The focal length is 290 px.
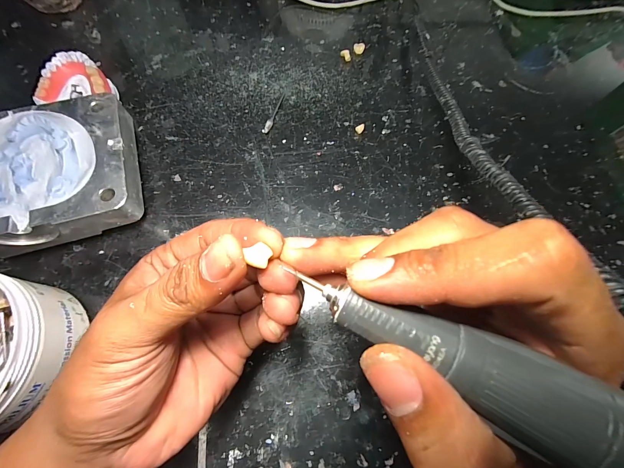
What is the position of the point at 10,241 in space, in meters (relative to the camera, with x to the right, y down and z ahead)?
(-0.205, 0.005, 0.196)

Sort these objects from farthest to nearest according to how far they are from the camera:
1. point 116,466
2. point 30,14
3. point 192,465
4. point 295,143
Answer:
1. point 30,14
2. point 295,143
3. point 192,465
4. point 116,466

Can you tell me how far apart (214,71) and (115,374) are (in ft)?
0.943

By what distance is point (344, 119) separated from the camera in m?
0.279

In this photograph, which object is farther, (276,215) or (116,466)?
(276,215)

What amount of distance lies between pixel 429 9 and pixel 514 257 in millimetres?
386

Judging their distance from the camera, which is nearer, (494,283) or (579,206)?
(494,283)

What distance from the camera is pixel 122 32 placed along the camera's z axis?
1.000 ft

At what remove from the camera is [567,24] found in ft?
1.092

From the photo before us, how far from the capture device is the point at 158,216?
9.34 inches

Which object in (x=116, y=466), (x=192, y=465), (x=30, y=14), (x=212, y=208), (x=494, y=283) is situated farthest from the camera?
(x=30, y=14)

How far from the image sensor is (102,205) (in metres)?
0.199

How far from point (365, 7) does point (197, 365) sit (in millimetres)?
396

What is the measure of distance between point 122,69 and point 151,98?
0.160 feet

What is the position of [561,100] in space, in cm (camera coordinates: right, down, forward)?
(25.6, -13.7, 29.5)

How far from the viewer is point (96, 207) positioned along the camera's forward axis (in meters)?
0.198

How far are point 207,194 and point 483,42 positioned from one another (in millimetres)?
341

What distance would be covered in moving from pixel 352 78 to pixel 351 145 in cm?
8.2

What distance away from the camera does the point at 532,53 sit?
31.5cm

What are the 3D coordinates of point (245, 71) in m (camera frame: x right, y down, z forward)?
(-0.068, -0.167, 0.295)

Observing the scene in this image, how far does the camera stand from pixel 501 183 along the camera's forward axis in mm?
163

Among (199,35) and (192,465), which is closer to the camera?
(192,465)

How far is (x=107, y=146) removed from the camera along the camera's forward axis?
0.215 m
